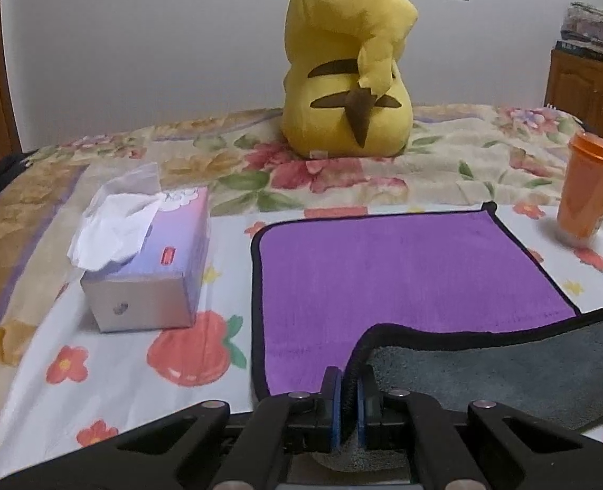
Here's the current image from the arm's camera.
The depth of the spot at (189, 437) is 7.6 centimeters.
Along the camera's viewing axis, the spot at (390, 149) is 65.0 centimeters out.
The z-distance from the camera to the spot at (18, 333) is 31.7 centimeters.
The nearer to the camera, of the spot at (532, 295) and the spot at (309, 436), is the spot at (309, 436).
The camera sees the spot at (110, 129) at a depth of 153.0 centimeters.
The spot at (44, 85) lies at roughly 135.7 centimeters from the camera.
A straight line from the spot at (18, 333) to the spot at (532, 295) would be 50.8 centimeters long.
